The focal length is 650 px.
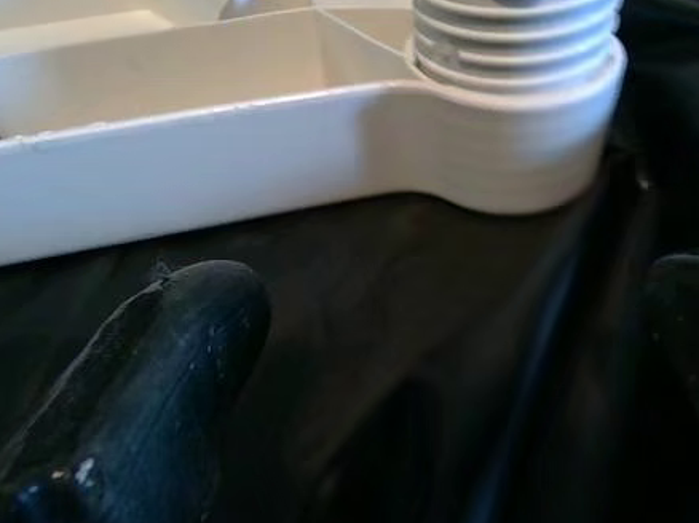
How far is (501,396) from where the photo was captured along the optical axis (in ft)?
0.376

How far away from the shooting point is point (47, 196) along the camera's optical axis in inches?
6.01

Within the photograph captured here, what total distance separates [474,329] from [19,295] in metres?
0.108

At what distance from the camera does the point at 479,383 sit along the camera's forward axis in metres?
0.117

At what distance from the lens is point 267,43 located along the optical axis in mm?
183

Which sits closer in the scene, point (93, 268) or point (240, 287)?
point (240, 287)

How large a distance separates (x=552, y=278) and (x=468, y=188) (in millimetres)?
32

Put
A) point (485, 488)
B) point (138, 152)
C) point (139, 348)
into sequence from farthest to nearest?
point (138, 152) → point (485, 488) → point (139, 348)

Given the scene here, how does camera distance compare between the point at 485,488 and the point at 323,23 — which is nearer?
the point at 485,488

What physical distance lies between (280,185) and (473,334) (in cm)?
6.2

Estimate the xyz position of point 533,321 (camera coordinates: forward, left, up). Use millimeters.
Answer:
(126, -37, -12)

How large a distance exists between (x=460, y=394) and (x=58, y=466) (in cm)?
7.4

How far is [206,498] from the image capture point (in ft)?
0.259

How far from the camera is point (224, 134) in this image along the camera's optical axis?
0.480ft

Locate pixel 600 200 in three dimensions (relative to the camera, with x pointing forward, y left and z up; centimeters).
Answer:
(15.3, -6.2, 1.5)

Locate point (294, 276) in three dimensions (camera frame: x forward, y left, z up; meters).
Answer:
(0.150, 0.012, -0.003)

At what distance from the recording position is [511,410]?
11.3cm

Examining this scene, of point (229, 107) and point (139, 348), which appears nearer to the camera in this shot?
point (139, 348)

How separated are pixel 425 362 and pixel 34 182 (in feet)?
0.317

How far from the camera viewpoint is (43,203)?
15.4 centimetres

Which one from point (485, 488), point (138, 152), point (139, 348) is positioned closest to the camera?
point (139, 348)

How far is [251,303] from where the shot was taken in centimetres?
9.0
